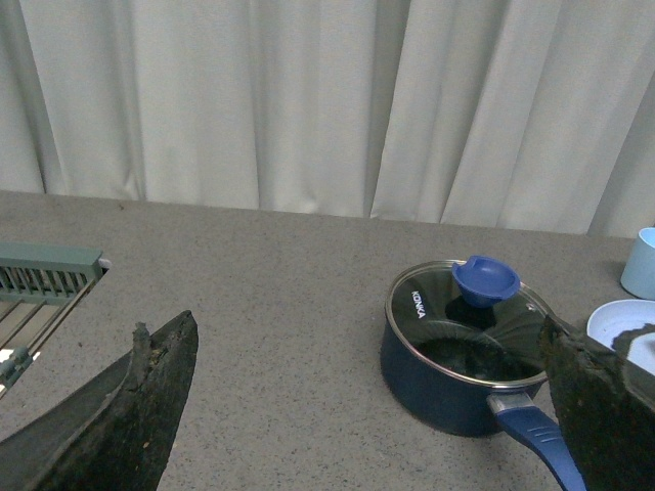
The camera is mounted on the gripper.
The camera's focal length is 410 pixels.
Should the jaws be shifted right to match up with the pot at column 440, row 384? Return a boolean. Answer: true
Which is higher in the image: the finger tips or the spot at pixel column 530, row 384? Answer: The finger tips.
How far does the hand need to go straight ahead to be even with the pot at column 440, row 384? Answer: 16.8 cm.
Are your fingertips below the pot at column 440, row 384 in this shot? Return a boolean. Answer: False.
